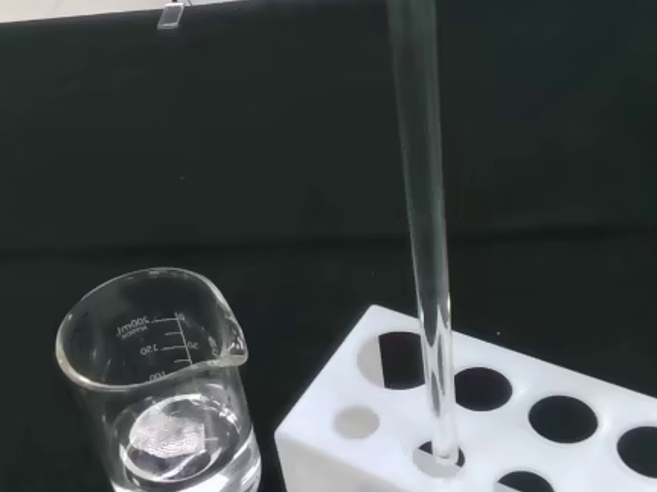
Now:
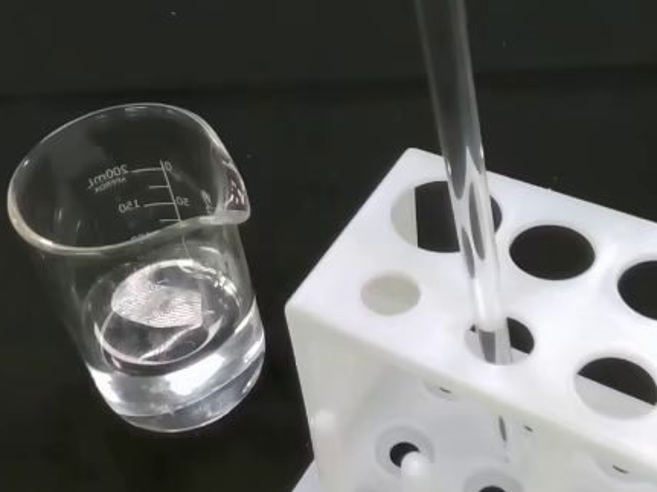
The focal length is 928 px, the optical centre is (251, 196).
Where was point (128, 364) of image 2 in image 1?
[147, 482]
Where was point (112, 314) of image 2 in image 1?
[133, 440]
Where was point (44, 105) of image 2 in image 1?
[72, 258]
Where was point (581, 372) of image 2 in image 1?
[500, 482]
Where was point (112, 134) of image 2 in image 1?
[138, 291]
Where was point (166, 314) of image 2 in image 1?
[179, 440]
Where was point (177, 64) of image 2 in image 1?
[186, 222]
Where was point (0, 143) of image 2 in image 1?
[34, 292]
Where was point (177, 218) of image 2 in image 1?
[188, 359]
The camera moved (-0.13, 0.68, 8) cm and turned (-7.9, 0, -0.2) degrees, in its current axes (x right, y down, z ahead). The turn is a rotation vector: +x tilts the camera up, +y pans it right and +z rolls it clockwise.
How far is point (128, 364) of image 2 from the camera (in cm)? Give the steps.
In image 1: (147, 482)
Lens distortion: small
Corrected for the turn = (147, 482) rotated by (7.9, 0, 0.2) degrees = (150, 346)
Shift in x = 150 − 128 = 22 px
Pixels from centre = 150 − 251 = -101 px
Depth = (focal length × move right − pixels from centre × move ahead) / shift = (928 × (-0.13) − (-101) × 8) / 22 = (-120.64 − (-808)) / 22 = 687.36 / 22 = 31.2 cm
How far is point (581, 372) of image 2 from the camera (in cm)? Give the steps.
In image 1: (500, 482)
Lens distortion: small
Corrected for the turn = (500, 482) rotated by (7.9, 0, 0.2) degrees = (491, 348)
Shift in x = 491 − 581 = -90 px
Pixels from centre = 491 − 251 = 240 px
Depth = (focal length × move right − pixels from centre × move ahead) / shift = (928 × (-0.13) − 240 × 8) / (-90) = (-120.64 − 1920) / (-90) = -2040.64 / (-90) = 22.7 cm
